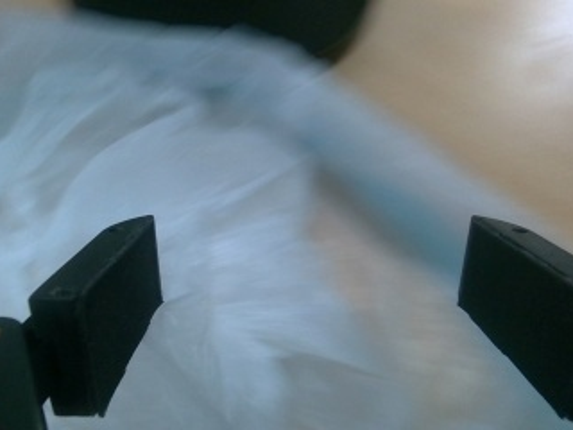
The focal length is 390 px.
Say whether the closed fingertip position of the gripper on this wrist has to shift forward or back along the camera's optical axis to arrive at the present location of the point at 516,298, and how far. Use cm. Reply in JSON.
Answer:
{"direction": "back", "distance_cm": 3.2}

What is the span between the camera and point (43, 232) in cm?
19.2

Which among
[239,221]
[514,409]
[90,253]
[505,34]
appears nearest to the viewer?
[90,253]

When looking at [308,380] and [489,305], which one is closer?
[489,305]

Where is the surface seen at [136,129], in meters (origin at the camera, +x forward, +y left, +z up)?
(0.212, 0.083, 0.047)

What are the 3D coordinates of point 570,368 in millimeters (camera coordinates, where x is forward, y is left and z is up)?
(68, -49, -27)

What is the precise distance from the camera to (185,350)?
0.161 meters

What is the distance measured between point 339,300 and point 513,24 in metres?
0.200

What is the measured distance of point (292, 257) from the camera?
176mm

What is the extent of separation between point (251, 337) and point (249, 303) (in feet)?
0.046

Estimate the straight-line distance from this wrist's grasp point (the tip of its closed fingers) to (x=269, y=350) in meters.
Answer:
0.070

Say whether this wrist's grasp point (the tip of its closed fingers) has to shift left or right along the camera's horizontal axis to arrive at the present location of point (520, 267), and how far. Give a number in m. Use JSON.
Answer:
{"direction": "right", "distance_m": 0.041}

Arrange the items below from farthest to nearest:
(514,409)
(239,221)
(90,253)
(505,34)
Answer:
(505,34) → (239,221) → (514,409) → (90,253)

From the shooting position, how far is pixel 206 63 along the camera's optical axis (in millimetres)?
230

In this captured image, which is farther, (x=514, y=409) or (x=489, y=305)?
(x=514, y=409)

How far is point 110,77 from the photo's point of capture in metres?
0.227

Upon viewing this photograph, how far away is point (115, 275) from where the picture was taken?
73 millimetres

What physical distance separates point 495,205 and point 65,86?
243 mm

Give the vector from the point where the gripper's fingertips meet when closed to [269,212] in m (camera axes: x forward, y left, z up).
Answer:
(0.073, 0.014, 0.008)

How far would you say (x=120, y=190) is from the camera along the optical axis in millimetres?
197

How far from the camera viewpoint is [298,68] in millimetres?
225

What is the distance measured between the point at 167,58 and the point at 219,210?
110mm

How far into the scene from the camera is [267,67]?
0.226 metres

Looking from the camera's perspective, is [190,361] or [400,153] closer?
[190,361]

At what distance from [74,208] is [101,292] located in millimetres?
150

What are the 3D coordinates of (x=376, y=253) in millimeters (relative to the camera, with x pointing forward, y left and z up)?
(176, -40, -17)

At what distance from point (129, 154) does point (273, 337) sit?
0.400 ft
